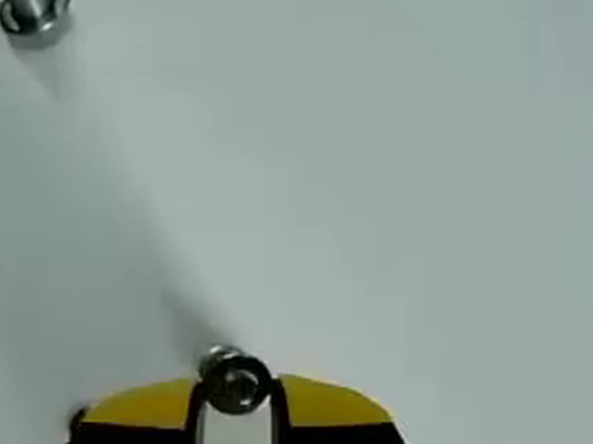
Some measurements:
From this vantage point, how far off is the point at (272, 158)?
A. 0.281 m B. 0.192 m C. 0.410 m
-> B.
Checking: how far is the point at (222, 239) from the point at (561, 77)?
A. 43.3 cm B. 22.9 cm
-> B.
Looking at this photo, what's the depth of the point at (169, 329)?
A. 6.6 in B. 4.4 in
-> A.
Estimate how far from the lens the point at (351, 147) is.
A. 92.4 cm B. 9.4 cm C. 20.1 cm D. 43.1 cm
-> C.
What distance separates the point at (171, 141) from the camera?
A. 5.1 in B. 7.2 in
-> B.
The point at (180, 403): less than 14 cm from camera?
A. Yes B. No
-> A.
